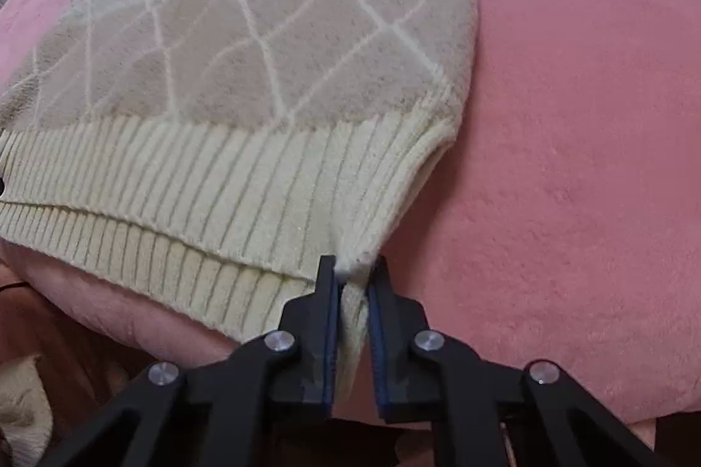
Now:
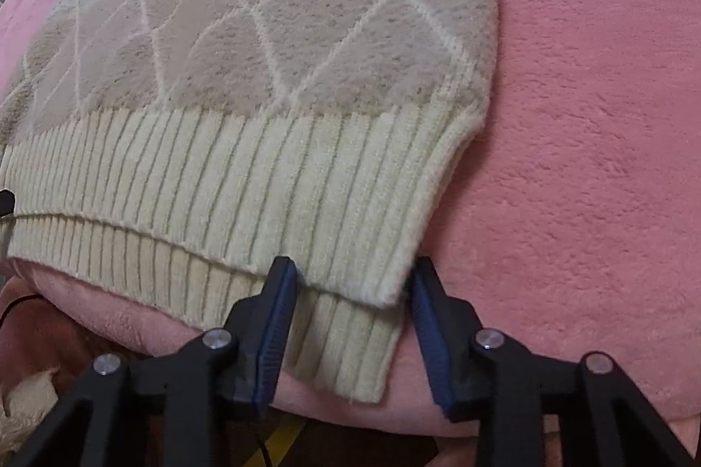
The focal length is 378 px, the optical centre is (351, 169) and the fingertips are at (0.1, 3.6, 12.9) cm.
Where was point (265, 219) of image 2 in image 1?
[262, 218]
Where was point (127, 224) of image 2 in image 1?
[131, 218]
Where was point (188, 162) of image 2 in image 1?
[194, 166]
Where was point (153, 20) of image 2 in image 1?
[166, 39]
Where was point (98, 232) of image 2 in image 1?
[100, 224]
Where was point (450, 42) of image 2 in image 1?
[432, 67]
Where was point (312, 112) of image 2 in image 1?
[308, 127]
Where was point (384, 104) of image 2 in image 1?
[367, 113]
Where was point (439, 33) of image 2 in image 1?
[422, 60]
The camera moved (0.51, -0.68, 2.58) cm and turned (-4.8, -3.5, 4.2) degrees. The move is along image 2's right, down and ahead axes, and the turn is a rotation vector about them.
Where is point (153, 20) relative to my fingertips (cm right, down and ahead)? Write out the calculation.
Match in image 1: (166, 39)
Lens distortion: too large to triangulate
Depth ≈ 21.2 cm
Right of the camera ≈ -13.2 cm
Down from the camera ≈ -9.9 cm
Offset = (right, down, depth) - fingertips = (-13.2, -9.9, 21.2) - (0.1, 3.6, 12.9) = (-13.3, -13.5, 8.3) cm
Between the fingers? no
